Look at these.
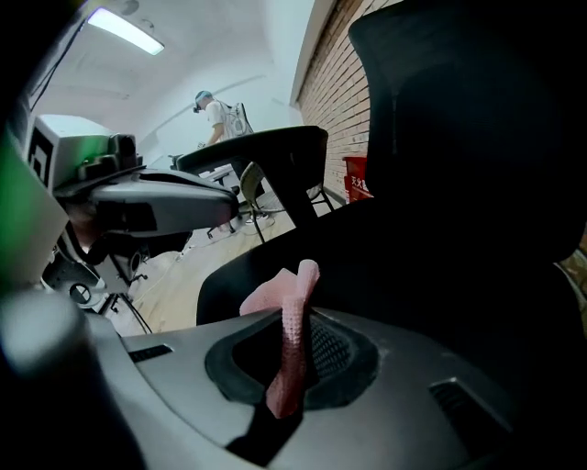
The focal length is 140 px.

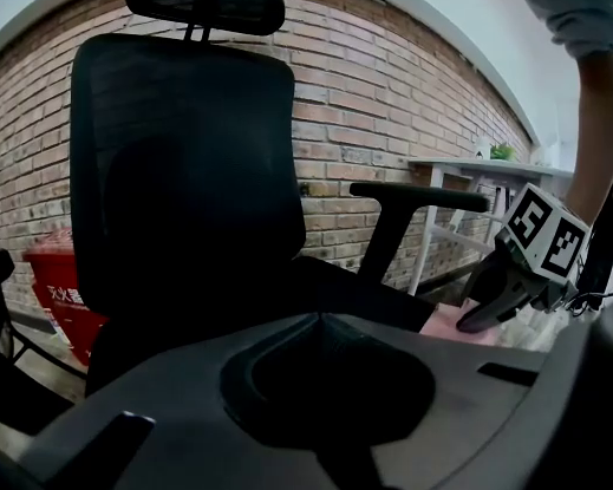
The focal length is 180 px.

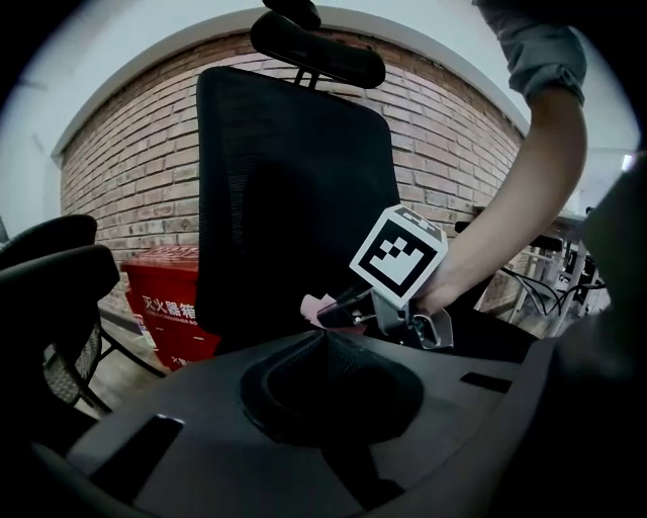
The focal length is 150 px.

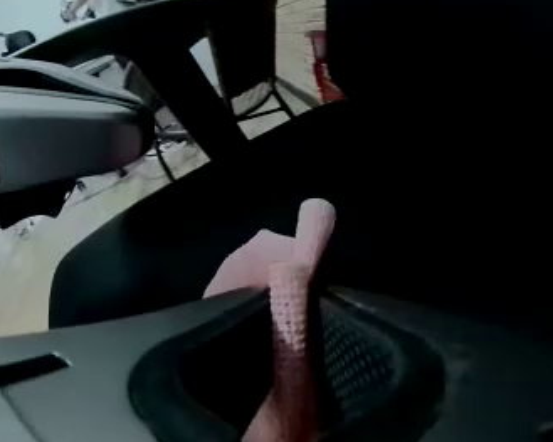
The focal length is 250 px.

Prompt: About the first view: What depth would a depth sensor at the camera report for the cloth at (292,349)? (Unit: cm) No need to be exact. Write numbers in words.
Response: Nine centimetres.

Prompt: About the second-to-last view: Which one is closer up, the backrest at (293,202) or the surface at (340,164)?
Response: The backrest at (293,202).

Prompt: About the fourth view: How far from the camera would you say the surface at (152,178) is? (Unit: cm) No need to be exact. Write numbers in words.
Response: One hundred forty-three centimetres.

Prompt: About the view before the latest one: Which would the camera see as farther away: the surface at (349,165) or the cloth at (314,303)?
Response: The surface at (349,165).

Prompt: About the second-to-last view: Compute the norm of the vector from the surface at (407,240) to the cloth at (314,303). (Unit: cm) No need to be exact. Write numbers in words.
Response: Seventeen centimetres.

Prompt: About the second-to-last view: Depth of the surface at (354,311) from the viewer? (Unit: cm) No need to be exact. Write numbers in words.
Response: Eighteen centimetres.

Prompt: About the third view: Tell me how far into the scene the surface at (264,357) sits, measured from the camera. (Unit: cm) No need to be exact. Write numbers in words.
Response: Seven centimetres.

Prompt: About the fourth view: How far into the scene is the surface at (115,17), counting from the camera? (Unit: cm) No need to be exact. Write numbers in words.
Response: Seventeen centimetres.

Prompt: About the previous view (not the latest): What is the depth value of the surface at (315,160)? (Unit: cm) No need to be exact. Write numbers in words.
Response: Twenty-seven centimetres.

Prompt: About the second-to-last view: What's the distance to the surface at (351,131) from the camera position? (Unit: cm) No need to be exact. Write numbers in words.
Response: Thirty-two centimetres.

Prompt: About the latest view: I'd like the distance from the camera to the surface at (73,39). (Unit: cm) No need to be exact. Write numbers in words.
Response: Sixteen centimetres.

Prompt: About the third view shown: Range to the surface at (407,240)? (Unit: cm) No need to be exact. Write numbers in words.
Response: Twelve centimetres.

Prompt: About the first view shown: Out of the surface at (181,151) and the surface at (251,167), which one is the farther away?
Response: The surface at (181,151).

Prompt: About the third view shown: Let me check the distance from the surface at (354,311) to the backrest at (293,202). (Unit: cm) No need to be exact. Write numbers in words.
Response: Twenty centimetres.

